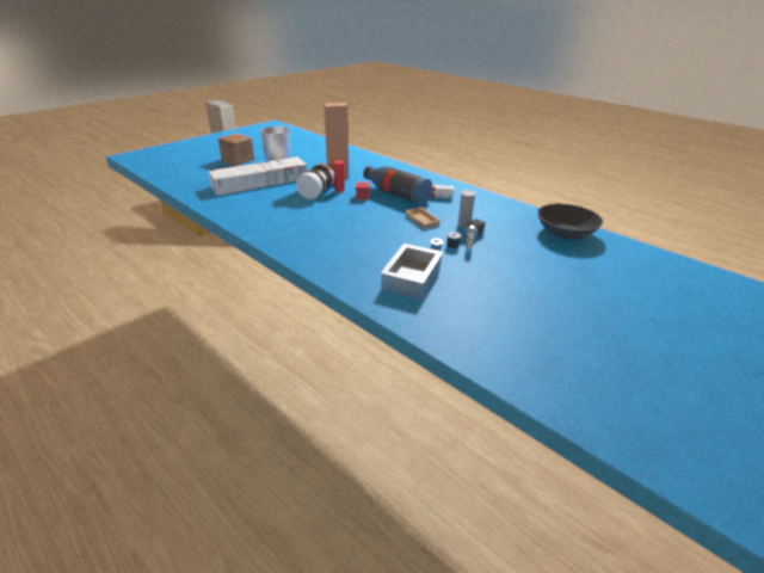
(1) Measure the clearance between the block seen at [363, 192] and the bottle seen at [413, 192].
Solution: 0.5 in.
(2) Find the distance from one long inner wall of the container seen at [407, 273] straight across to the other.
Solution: 2.1 in.
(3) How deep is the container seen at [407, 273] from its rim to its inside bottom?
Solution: 0.9 in.
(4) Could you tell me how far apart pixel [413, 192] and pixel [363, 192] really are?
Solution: 4.4 in.
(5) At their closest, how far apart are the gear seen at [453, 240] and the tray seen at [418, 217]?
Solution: 2.6 in.
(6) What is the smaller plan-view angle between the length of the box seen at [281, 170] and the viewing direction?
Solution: 59 degrees.
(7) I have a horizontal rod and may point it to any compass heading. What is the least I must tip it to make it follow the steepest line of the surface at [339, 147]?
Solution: 90 degrees.
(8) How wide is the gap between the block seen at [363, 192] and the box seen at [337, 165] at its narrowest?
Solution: 1.2 in.
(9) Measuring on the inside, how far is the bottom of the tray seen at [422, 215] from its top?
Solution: 0.3 in.
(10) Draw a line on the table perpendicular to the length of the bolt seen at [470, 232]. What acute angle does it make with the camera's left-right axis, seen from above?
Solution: 12 degrees.
